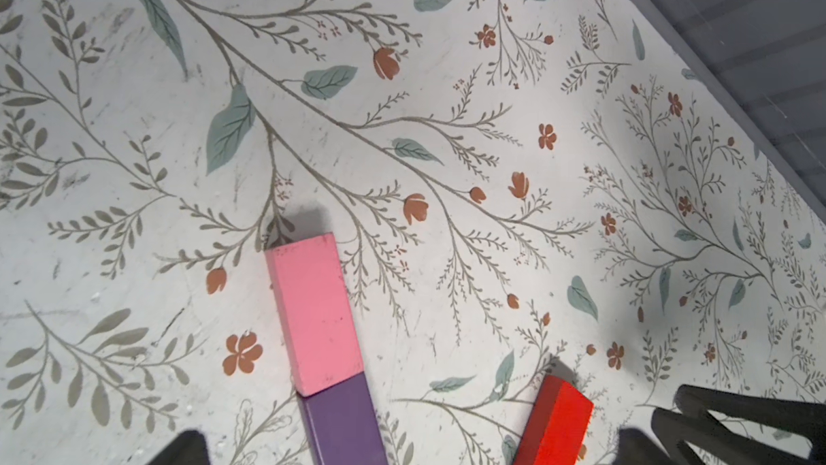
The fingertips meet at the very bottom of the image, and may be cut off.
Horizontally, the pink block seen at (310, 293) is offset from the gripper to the left.
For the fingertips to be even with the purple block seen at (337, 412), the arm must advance 7.2 centimetres.
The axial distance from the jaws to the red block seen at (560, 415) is 11.0 centimetres.
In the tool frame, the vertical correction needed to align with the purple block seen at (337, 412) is 7.8 centimetres down.
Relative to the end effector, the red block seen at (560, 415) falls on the right.
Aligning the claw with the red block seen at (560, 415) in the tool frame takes 8.4 centimetres right and 12.8 centimetres down.
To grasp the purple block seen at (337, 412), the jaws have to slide left.
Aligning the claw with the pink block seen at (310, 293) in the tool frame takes 4.1 centimetres left and 3.6 centimetres down.
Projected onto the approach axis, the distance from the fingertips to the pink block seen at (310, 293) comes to 9.4 centimetres.
